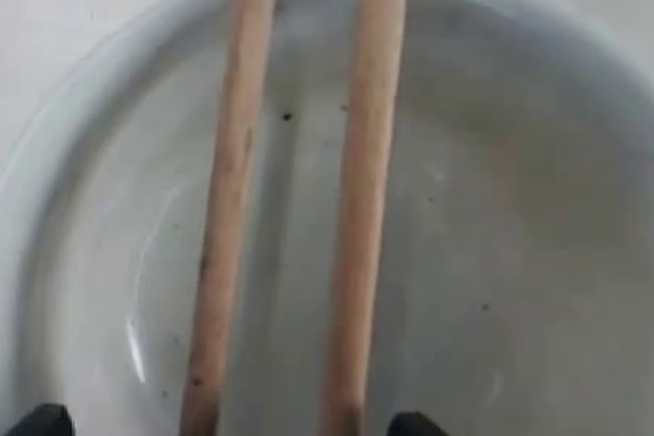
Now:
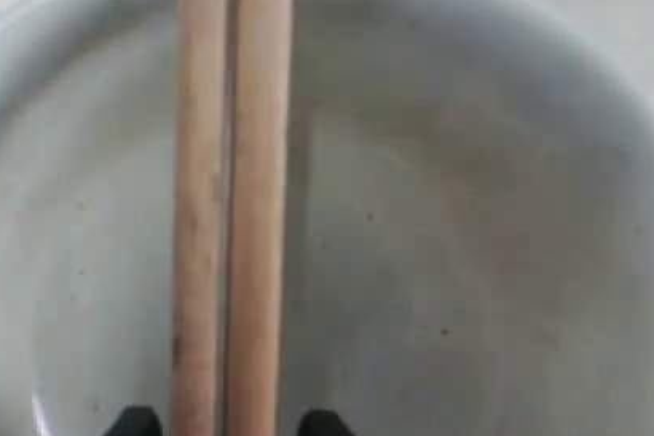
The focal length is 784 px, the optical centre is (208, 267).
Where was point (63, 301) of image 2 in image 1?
[159, 248]
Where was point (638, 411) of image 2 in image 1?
[647, 378]
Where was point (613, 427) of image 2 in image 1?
[624, 391]
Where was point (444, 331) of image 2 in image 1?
[485, 305]
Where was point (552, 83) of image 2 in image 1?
[602, 97]
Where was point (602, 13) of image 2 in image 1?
[652, 39]
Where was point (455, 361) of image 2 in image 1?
[492, 331]
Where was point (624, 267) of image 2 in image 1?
[647, 256]
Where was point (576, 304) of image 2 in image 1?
[604, 286]
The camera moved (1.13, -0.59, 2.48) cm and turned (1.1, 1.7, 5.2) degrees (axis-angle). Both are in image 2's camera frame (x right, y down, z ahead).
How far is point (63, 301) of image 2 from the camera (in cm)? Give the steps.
In image 1: (159, 248)
Lens distortion: small
Without the rotation = (159, 248) rotated by (-1.1, -1.7, -5.2) degrees = (135, 269)
Parallax in x = 135 − 63 = 72 px
Pixels from centre = 135 − 208 = -73 px
Depth = (focal length × move right − pixels from centre × move ahead) / parallax = (784 × 1.13 − (-73) × 2.48) / 72 = (885.92 − (-181.04)) / 72 = 1066.96 / 72 = 14.8 cm
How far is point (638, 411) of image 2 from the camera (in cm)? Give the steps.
In image 1: (647, 378)
Lens distortion: small
Without the rotation = (647, 378) rotated by (-1.1, -1.7, -5.2) degrees = (627, 353)
Parallax in y = 353 − 411 = -58 px
Pixels from centre = 353 − 267 = 86 px
Depth = (focal length × move down − pixels from centre × move ahead) / parallax = (784 × (-0.59) − 86 × 2.48) / (-58) = (-462.56 − 213.28) / (-58) = -675.84 / (-58) = 11.7 cm
